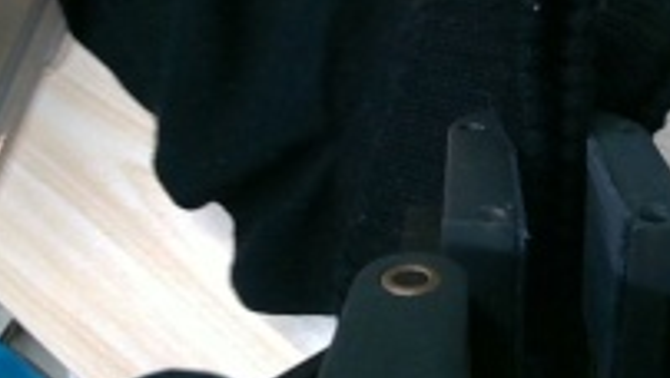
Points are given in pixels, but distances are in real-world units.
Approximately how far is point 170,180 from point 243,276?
1.36 inches

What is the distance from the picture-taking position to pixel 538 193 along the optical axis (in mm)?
92

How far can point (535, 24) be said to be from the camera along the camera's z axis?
0.09 meters

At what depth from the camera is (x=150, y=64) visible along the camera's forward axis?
0.24 metres

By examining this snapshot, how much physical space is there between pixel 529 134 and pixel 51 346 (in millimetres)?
211

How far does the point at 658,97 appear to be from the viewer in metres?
0.11

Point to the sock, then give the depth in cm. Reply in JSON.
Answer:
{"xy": [257, 11], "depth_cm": 20.9}

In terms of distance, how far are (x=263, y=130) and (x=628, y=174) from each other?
0.442 ft

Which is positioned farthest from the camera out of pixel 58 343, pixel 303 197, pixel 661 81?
pixel 58 343

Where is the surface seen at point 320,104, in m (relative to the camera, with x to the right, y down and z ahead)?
(-0.003, -0.023, 0.199)

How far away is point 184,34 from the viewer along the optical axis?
0.21 m

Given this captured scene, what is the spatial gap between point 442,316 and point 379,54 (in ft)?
0.45

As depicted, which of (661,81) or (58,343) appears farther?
(58,343)

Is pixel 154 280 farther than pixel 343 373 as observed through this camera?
Yes

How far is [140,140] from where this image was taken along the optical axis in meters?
0.25

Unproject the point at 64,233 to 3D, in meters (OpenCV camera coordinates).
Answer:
(-0.087, 0.014, 0.264)

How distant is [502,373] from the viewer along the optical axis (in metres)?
0.08

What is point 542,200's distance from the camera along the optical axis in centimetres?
9.2
